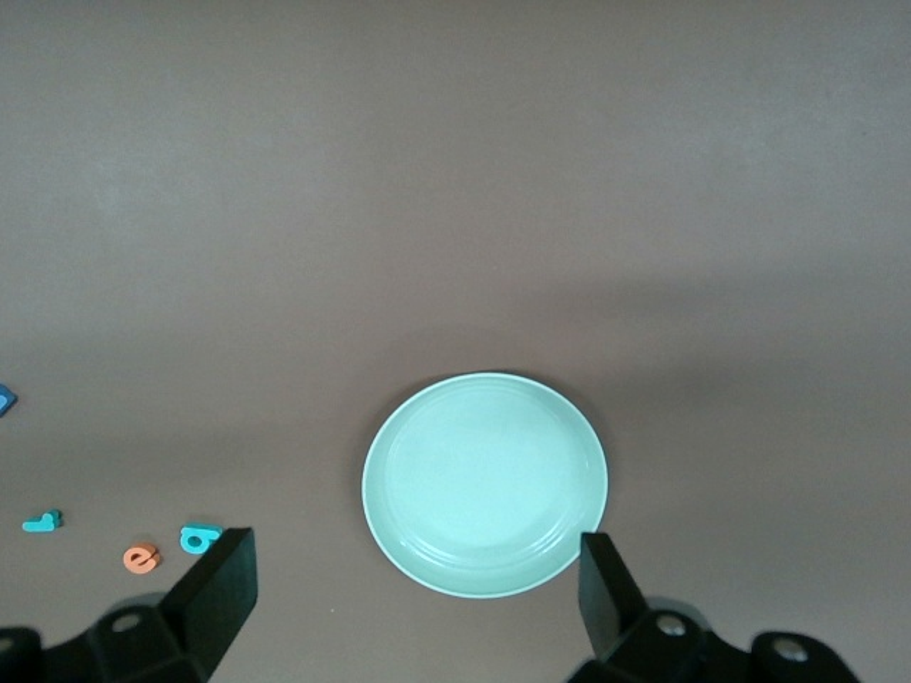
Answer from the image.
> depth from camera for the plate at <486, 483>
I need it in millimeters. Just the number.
463
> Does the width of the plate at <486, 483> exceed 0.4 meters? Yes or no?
No.
